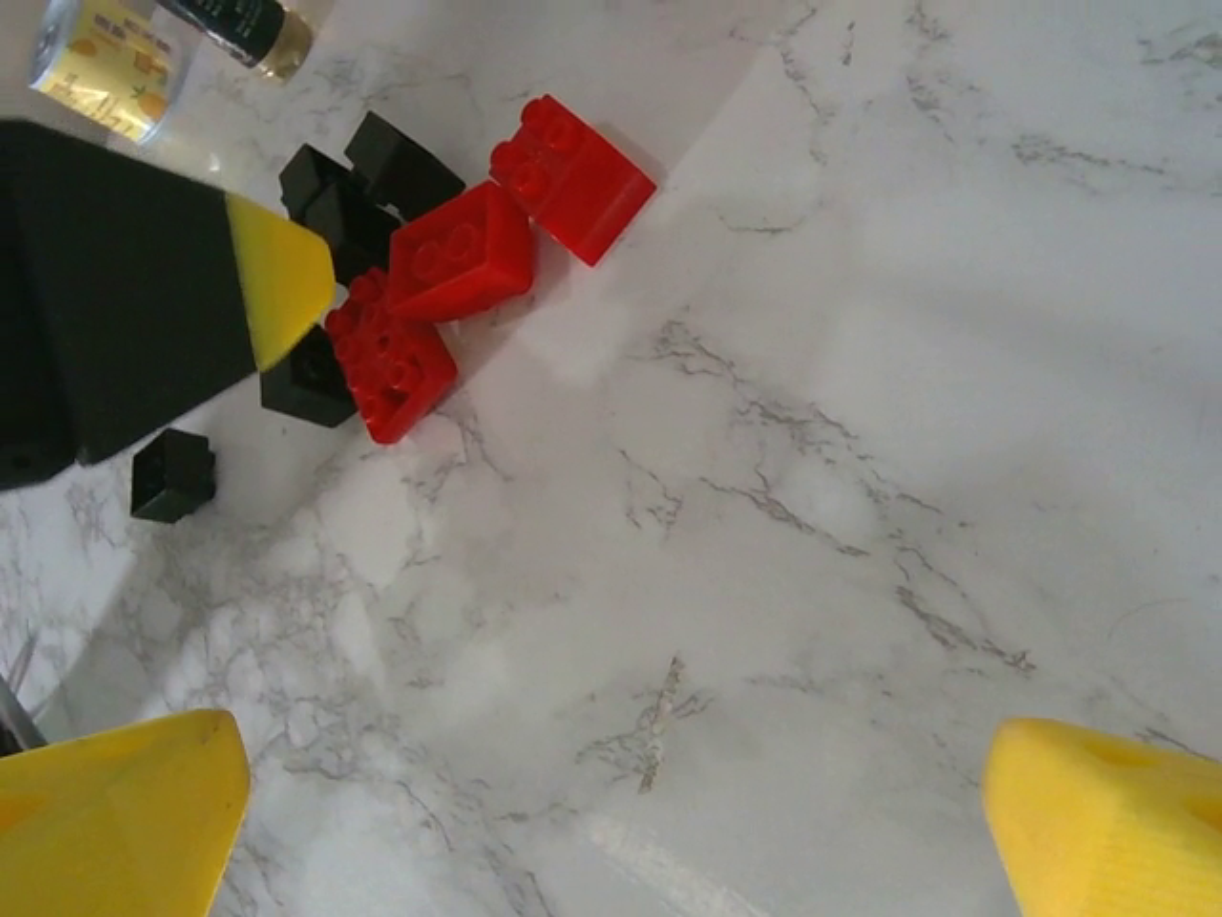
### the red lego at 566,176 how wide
31 mm.

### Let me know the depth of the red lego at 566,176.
223 mm.

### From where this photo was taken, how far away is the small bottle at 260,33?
372 mm.

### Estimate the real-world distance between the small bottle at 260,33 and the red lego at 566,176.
255 mm.

